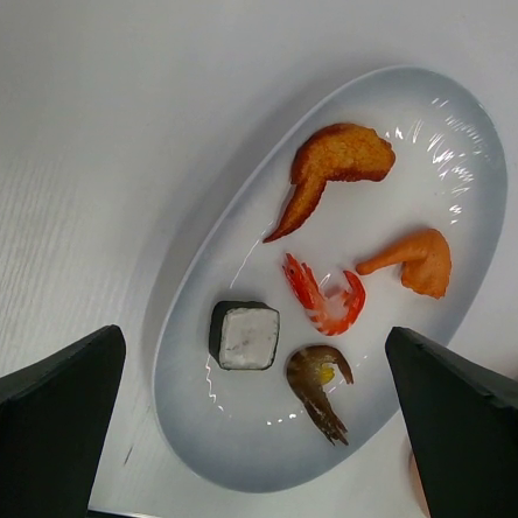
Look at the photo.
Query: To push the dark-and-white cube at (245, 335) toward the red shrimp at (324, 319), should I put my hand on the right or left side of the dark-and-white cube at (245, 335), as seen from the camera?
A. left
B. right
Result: A
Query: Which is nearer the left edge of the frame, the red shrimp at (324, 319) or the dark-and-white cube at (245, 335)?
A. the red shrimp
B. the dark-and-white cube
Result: B
